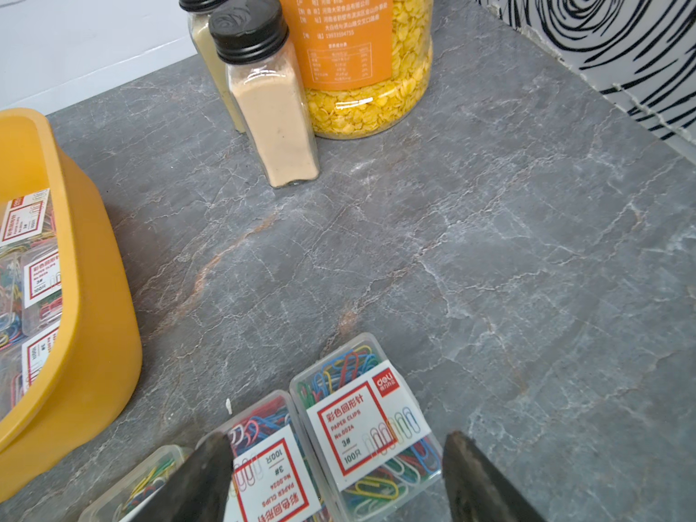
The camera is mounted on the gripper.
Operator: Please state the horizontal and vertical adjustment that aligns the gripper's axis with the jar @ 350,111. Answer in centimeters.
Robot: right: 0.8, then up: 8.6
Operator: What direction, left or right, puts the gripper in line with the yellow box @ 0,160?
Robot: left
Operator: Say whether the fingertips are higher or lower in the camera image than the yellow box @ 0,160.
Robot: lower
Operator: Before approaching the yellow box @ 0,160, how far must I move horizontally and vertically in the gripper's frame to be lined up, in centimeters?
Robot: left: 26.7, then up: 5.4
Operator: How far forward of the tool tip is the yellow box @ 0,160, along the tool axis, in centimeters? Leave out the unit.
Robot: 18.8
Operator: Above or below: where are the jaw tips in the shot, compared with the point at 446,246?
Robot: below
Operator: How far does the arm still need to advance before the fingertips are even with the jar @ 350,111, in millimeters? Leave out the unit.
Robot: 198
